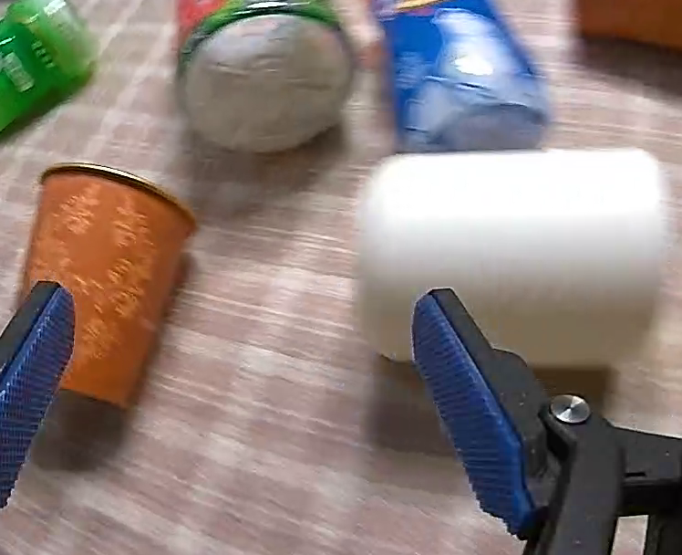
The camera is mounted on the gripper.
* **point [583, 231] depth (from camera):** 15.1 cm
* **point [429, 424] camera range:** 20.4 cm
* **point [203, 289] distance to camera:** 24.5 cm
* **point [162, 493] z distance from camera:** 20.6 cm
